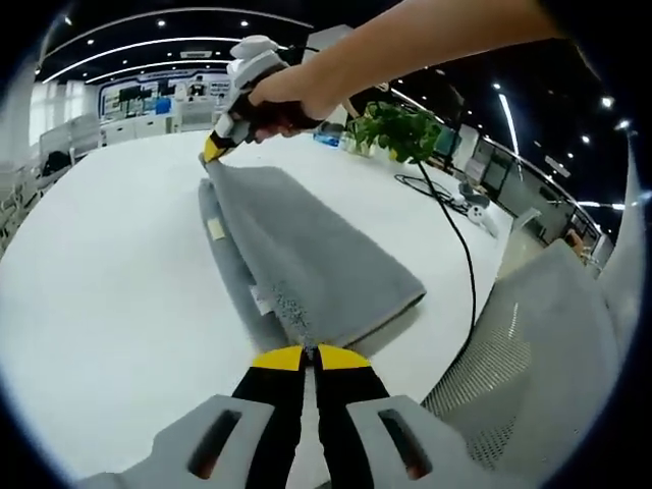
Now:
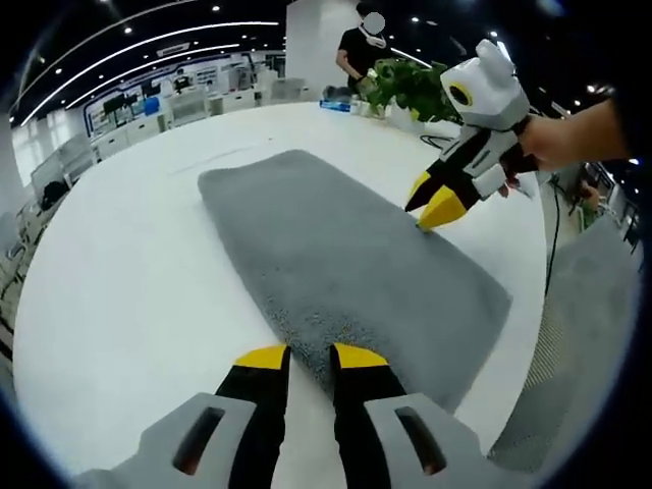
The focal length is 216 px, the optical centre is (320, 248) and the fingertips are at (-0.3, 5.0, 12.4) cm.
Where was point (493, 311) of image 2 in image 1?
[403, 298]
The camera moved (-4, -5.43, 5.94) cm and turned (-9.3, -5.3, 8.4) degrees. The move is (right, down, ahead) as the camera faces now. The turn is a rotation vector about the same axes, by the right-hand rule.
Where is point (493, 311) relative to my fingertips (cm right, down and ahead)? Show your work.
Same point in image 1: (403, 298)
Lens distortion: too large to triangulate
Depth by eye ≈ 13.7 cm
Right of the camera ≈ 15.0 cm
Down from the camera ≈ 5.5 cm
From the fingertips = (right, down, depth) - fingertips = (15.0, 5.5, 13.7) - (-0.3, 5.0, 12.4) = (15.3, 0.5, 1.3) cm
Would closing now pinch that exact spot? no
